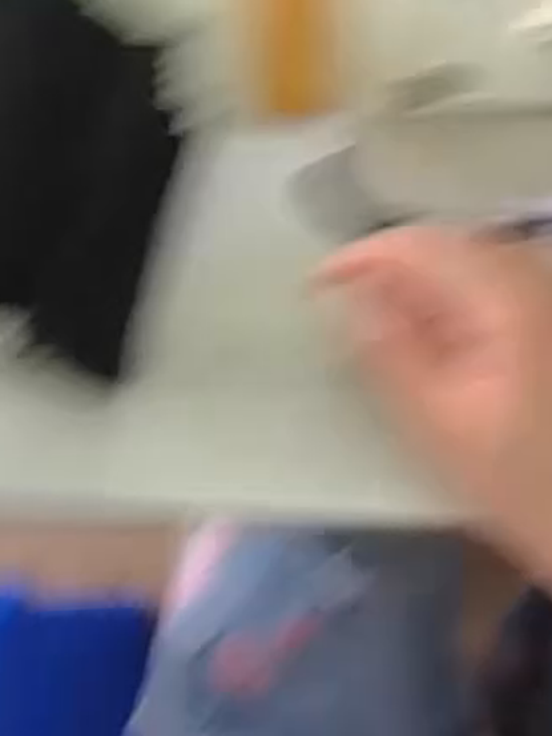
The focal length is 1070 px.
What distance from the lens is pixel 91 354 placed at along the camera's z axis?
16.11 inches

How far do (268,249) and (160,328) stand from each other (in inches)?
2.03

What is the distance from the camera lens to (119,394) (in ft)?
1.354

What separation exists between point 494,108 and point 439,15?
0.133 ft

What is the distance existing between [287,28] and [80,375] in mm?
156

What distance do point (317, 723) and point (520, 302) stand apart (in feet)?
0.911

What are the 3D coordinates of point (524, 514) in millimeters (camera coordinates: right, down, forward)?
(84, 50, 358)

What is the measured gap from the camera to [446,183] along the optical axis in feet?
1.362

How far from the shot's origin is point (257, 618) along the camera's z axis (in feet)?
1.788

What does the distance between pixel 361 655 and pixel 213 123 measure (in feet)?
0.916

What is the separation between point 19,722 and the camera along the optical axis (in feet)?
2.326

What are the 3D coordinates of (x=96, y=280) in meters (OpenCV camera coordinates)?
(-0.068, -0.033, 0.408)

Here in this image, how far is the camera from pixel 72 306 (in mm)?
407

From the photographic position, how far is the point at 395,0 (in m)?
0.415

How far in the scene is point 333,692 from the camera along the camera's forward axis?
20.98 inches

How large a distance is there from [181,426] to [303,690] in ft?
0.621

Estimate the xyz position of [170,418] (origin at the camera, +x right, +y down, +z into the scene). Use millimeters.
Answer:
(-41, 20, 415)

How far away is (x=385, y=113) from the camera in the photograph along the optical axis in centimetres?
41.8
